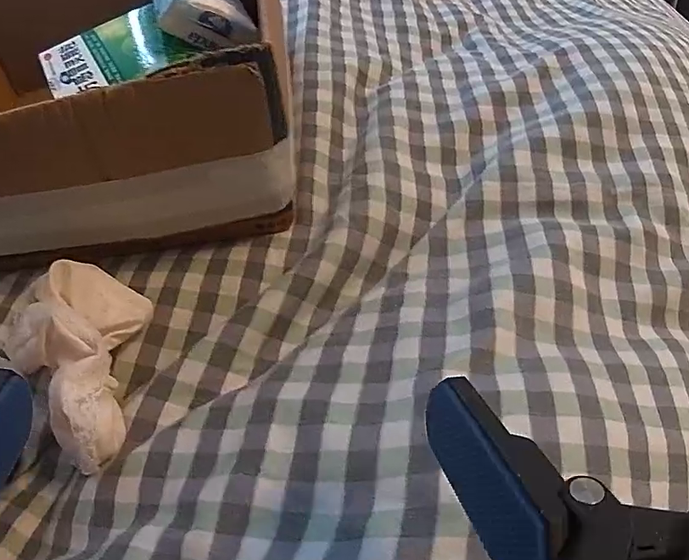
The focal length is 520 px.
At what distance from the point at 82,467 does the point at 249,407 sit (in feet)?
0.224

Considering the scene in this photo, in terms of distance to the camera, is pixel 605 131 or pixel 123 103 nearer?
pixel 123 103

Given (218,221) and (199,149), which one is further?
(218,221)

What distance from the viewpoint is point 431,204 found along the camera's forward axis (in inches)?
10.84

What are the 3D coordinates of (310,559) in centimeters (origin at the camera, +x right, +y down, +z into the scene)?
(-0.6, 7.8, 13.2)

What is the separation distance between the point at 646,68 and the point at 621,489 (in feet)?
0.873

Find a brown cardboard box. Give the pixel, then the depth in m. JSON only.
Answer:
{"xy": [97, 163], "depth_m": 0.197}

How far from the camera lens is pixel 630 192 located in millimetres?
242

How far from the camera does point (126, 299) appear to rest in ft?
0.690

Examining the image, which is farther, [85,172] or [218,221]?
[218,221]

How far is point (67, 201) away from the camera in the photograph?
0.212 metres

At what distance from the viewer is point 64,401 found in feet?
0.541

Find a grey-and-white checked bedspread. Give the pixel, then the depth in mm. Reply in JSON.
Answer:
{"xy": [445, 188], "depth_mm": 282}

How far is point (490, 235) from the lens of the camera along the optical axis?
0.243 m

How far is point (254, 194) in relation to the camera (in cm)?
23.8

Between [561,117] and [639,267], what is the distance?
0.326 ft

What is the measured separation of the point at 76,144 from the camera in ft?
0.612

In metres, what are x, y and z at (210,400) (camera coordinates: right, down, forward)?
(-0.052, 0.049, 0.202)

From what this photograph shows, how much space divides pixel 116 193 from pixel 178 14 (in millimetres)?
89
